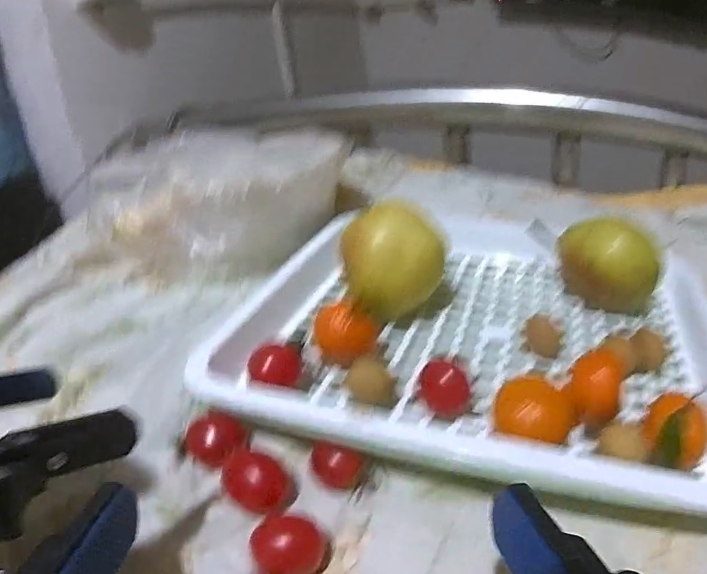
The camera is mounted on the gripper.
What's nearer the camera in this picture, the point at (283, 529) or the point at (459, 69)? Answer: The point at (283, 529).
What's nearer the camera in this picture, the point at (283, 537) or the point at (605, 79)? Answer: The point at (283, 537).
What's nearer the camera in this picture, the point at (479, 19) or the point at (54, 320)? Answer: The point at (54, 320).
Please tell me the depth of the point at (581, 30) as seen from the camera. [inches] Answer: Around 46.6 inches.
Next, the distance between the point at (459, 69) and the point at (283, 537). [inches] Answer: Around 62.6 inches.
How far is the point at (54, 320) from the point at (283, 529)? [inches] Answer: Around 12.6 inches.
